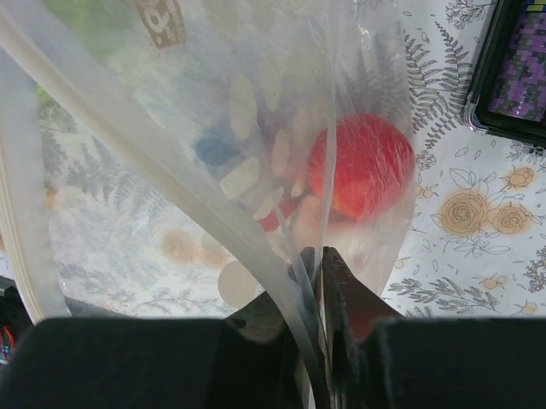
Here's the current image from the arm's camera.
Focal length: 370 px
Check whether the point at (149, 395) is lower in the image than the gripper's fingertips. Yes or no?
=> Yes.
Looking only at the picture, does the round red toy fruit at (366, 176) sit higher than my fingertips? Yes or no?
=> Yes.
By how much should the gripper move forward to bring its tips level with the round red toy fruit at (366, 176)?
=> 4.7 inches or so.
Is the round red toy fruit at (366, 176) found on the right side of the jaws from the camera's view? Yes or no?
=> yes
